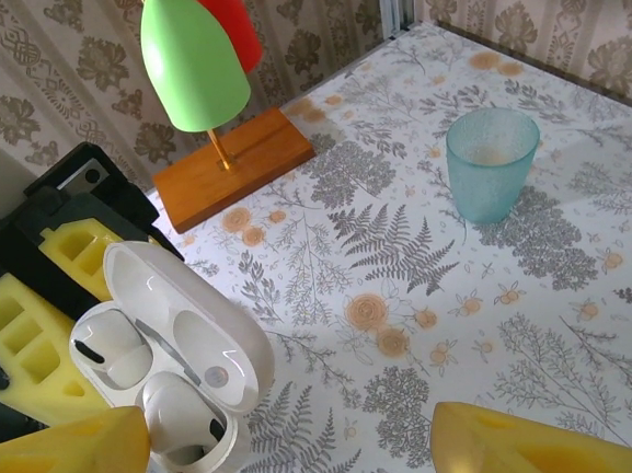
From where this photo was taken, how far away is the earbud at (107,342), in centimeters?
It's roughly 11.5 centimeters from the lens.
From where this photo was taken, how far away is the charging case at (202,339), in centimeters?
It's roughly 10.3 centimeters from the lens.
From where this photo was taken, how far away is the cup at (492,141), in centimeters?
It's roughly 41.6 centimeters from the lens.
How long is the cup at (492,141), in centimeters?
About 10.9 centimeters.
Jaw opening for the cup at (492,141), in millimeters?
Probably around 72 millimeters.
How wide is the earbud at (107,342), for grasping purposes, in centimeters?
Something like 1.5 centimeters.
